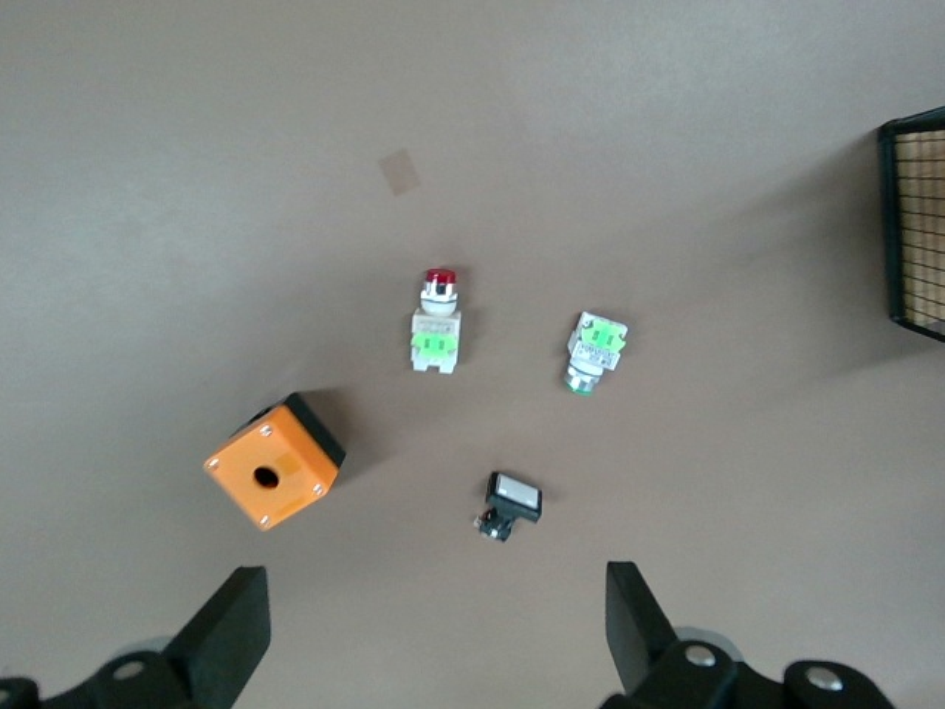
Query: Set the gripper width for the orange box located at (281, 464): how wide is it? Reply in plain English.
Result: For the orange box located at (281, 464), the width is 93 millimetres.
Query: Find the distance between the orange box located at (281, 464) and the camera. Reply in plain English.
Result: In camera coordinates, the orange box located at (281, 464) has a depth of 458 millimetres.
